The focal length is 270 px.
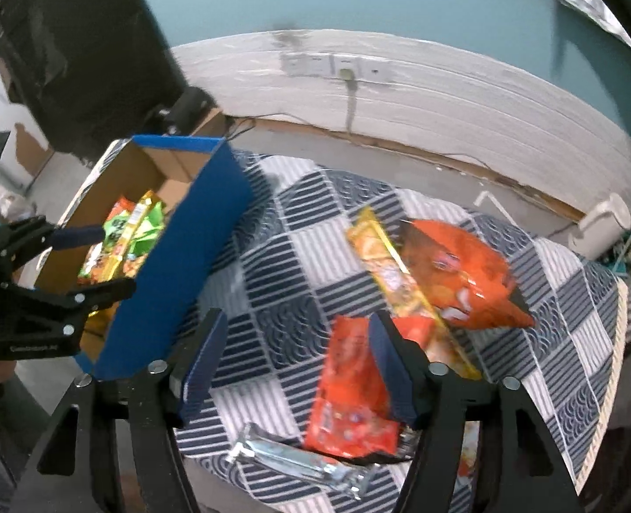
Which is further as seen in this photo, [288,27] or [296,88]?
[296,88]

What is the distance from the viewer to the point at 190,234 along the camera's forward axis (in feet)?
0.899

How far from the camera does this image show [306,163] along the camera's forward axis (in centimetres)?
36.9

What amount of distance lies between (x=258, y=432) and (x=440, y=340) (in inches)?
8.26

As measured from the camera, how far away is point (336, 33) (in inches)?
21.35

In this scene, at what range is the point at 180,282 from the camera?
0.281m

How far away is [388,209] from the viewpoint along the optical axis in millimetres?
321

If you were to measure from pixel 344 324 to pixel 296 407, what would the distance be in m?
0.104

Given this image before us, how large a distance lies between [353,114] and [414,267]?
0.731m

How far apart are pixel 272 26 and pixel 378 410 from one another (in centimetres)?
89.9

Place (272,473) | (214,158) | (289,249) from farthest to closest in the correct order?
(289,249)
(214,158)
(272,473)

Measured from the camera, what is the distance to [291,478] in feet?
0.685

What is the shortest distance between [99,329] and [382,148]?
92.2cm

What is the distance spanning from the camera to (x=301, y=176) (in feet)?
1.172

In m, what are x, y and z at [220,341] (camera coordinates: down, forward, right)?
(0.035, 0.103, -0.039)

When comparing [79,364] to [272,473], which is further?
[272,473]

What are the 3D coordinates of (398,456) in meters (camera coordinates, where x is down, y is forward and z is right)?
(0.190, 0.197, 0.083)

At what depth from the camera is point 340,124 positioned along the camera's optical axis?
0.857m

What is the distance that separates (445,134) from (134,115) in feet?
3.609

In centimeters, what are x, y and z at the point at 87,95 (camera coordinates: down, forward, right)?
(-53.6, 53.3, -75.1)

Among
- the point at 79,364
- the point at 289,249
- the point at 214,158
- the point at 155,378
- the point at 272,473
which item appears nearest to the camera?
the point at 155,378

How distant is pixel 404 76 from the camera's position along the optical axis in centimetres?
59.1

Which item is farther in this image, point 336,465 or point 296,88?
point 296,88
